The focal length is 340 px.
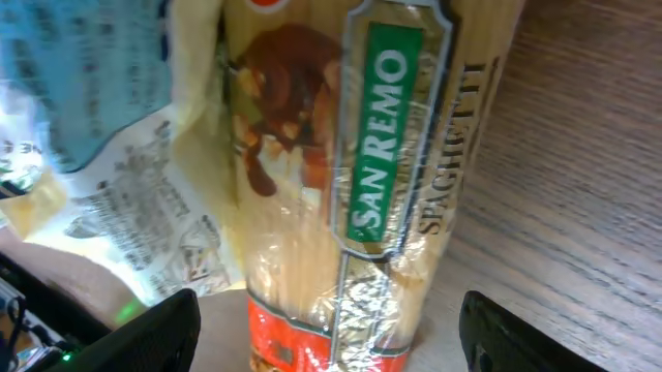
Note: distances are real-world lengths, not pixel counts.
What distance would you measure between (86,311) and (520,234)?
440 millimetres

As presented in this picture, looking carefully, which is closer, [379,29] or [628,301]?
[379,29]

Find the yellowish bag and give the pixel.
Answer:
(114, 155)

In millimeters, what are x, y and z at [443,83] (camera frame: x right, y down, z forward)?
(26, -23, 76)

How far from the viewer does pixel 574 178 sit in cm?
10.6

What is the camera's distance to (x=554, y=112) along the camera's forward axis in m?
0.101

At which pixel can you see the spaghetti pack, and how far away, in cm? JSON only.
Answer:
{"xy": [362, 177], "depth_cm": 9.3}

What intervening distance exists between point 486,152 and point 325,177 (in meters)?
0.059

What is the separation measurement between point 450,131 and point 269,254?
0.078 metres

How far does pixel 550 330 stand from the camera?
0.432ft

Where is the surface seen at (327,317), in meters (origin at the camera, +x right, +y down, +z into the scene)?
(0.000, 0.052, 0.131)

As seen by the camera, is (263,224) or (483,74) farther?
(263,224)

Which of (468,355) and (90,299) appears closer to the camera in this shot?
(468,355)

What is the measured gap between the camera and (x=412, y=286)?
0.120m

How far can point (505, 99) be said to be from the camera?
0.345 feet

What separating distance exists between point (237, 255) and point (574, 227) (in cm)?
12.4

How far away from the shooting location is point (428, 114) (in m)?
0.081

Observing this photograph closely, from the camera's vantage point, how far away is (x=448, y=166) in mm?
90

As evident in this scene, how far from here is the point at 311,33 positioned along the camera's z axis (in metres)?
0.076
